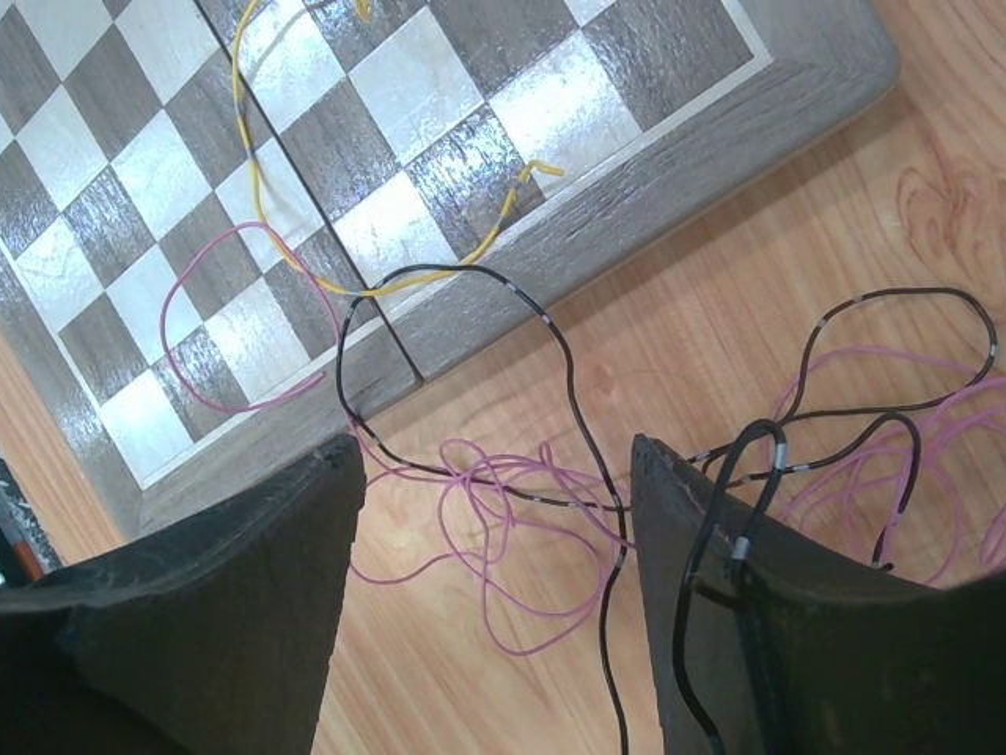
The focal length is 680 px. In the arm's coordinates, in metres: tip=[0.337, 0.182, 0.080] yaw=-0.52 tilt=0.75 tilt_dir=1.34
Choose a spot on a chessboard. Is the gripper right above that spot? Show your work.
Chessboard: pixel (52, 106)
Where the gripper would land: (554, 395)
Error right in the picture ≈ -0.166 m
Error up in the picture ≈ 0.095 m
Picture right, in the arm's axes = (cos(yaw), sin(yaw)) = (cos(-0.52), sin(-0.52)) = (0.868, -0.497)
Picture up, in the arm's axes = (-sin(yaw), cos(yaw)) = (0.497, 0.868)
Move = error right * picture right + error up * picture up = -0.166 * (0.868, -0.497) + 0.095 * (0.497, 0.868) = (-0.097, 0.165) m
Target = tip + move = (0.337, 0.182) + (-0.097, 0.165) = (0.240, 0.347) m
Length of the move = sqrt((-0.097)^2 + 0.165^2) = 0.191 m
Lined up (within 0.02 m)? 0.191 >= 0.02, so no
